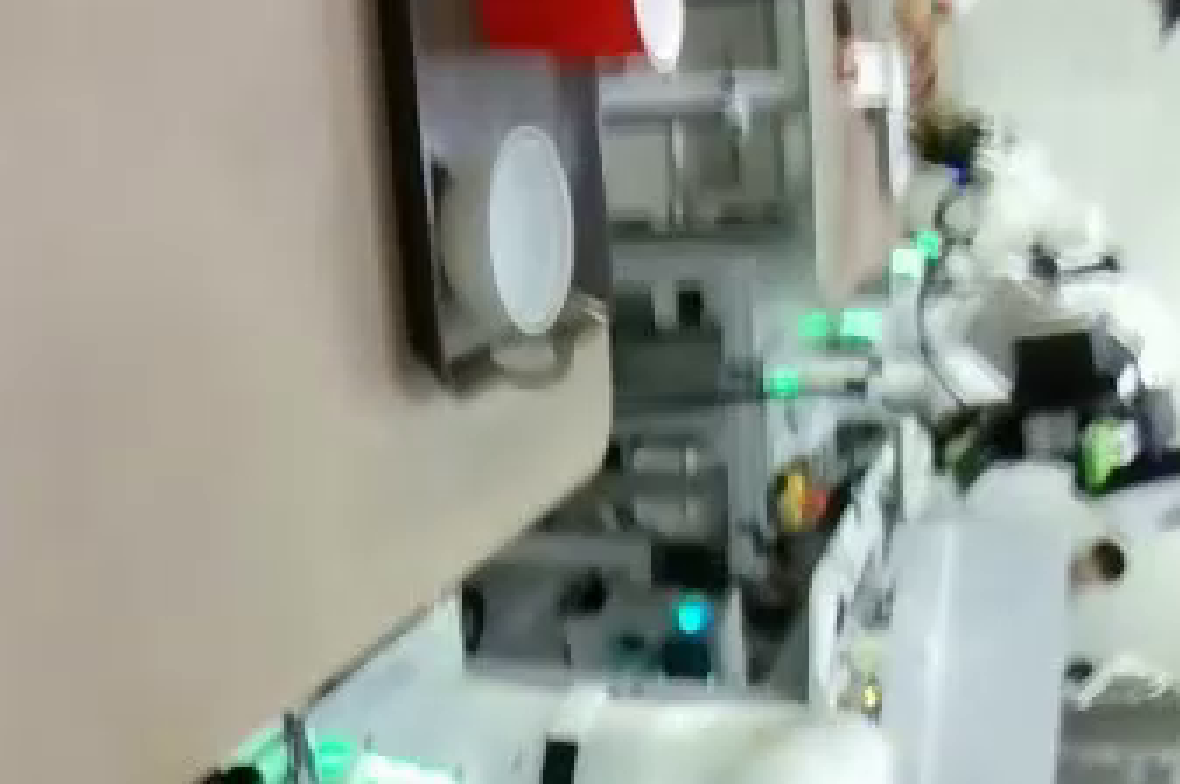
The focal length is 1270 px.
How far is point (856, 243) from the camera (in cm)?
221.3
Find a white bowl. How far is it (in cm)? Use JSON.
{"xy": [509, 208], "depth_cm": 69.0}
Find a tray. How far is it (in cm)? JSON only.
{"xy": [456, 99], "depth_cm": 73.4}
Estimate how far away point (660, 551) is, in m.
2.599
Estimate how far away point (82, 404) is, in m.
0.470
